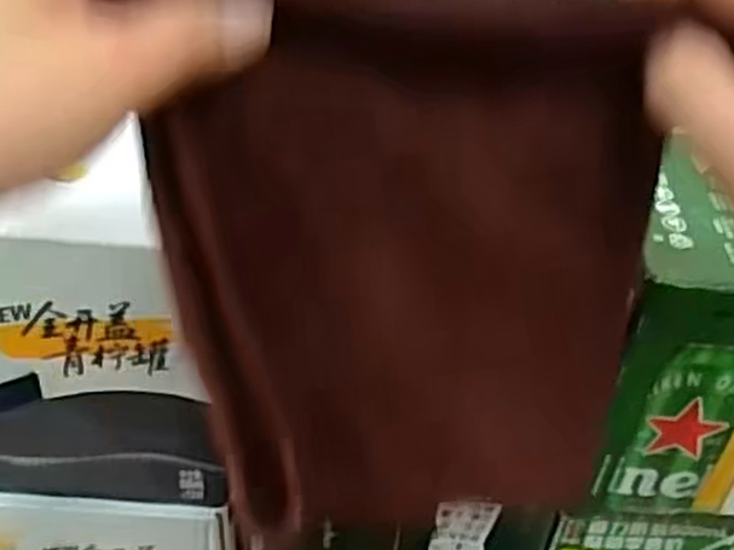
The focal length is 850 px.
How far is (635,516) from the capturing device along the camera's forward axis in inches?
18.33

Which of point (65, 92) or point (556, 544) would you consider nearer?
point (65, 92)

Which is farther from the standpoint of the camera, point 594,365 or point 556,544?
point 556,544

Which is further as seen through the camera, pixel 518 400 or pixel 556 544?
pixel 556 544

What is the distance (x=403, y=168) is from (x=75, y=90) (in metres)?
0.099

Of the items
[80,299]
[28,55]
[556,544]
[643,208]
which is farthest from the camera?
[556,544]

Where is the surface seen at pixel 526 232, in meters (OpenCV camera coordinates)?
(0.051, -0.013, 0.270)

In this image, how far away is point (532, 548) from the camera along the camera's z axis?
1.610 feet

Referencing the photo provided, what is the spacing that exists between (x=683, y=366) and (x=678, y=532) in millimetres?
146

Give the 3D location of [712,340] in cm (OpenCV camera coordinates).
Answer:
(15.6, 2.9, 37.6)

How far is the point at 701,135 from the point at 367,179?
0.317 ft

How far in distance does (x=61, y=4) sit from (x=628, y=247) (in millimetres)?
191

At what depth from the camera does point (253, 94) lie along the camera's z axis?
0.802ft

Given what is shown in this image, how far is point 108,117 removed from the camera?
0.210 m

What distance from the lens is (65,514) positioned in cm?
45.5

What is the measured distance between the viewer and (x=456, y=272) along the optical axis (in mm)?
273

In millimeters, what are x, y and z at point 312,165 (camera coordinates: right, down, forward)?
(-16, -33, 257)

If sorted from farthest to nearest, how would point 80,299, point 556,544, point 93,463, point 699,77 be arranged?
point 556,544 > point 93,463 > point 80,299 > point 699,77

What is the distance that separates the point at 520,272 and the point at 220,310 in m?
0.097

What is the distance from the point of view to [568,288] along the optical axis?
0.934 ft

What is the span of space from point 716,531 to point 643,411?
0.130 m

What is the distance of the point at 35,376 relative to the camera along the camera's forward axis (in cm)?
38.5

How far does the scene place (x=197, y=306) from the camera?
0.814 ft
